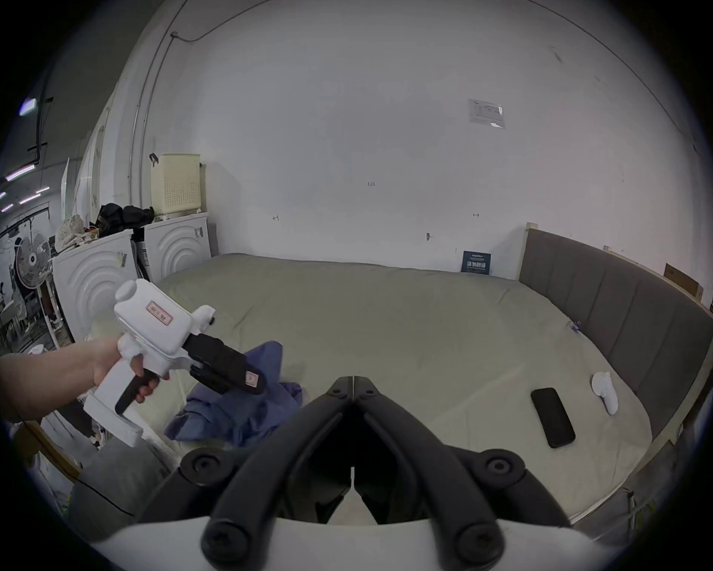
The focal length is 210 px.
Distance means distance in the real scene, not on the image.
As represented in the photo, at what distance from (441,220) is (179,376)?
4.252ft

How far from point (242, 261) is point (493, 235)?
1532mm

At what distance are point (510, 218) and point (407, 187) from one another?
63.6cm

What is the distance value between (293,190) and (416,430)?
1408 mm

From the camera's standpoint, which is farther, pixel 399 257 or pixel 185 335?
pixel 399 257

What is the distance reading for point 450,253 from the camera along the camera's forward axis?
115.3 centimetres

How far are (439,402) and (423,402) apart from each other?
32mm

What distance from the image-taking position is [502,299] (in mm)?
734

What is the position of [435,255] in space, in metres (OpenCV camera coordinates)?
(0.459, -0.175, 1.177)

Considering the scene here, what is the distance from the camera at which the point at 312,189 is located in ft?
3.958

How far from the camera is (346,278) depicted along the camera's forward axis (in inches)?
38.23

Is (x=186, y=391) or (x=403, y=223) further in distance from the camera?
(x=403, y=223)

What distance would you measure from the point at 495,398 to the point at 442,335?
0.235 metres

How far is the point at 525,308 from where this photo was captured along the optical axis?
0.639 m

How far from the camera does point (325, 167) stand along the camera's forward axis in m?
1.141

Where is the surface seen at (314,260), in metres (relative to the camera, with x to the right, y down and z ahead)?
(-0.271, -0.164, 1.360)

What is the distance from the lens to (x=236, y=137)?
1.170 meters

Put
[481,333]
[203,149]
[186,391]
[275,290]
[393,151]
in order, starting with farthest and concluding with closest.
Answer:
[203,149] > [393,151] > [275,290] > [481,333] > [186,391]

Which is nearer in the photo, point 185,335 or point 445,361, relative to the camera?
point 185,335

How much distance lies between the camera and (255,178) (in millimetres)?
1258

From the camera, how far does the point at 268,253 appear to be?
1.428m

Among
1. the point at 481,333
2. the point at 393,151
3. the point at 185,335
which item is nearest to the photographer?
the point at 185,335

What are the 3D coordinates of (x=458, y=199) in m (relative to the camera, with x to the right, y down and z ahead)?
(0.570, -0.481, 1.040)
